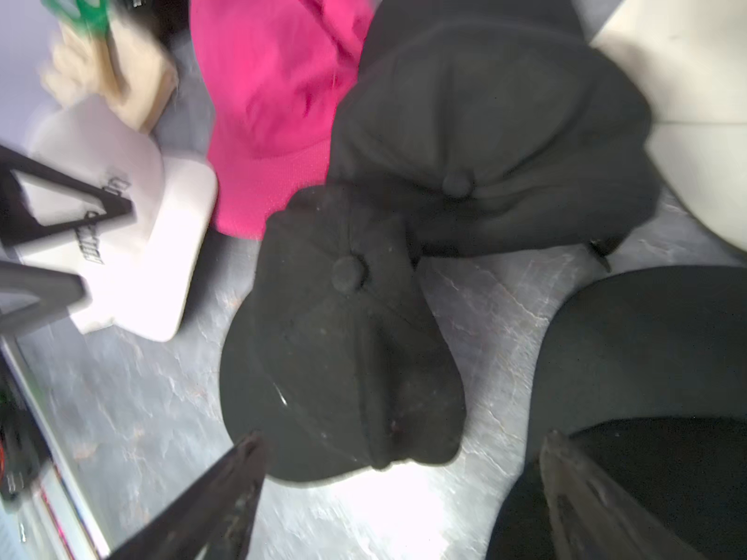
### Compute the depth of the pink cap in camera coordinates.
Options: 0.12 meters | 0.25 meters | 0.17 meters | 0.36 meters
0.25 meters

### Lateral offset, tool tip to the pink cap?
Options: right: 0.10 meters | left: 0.10 meters
left: 0.10 meters

### For the hand to aim right at the pink cap, up or down according to its camera?
Options: up | down
up

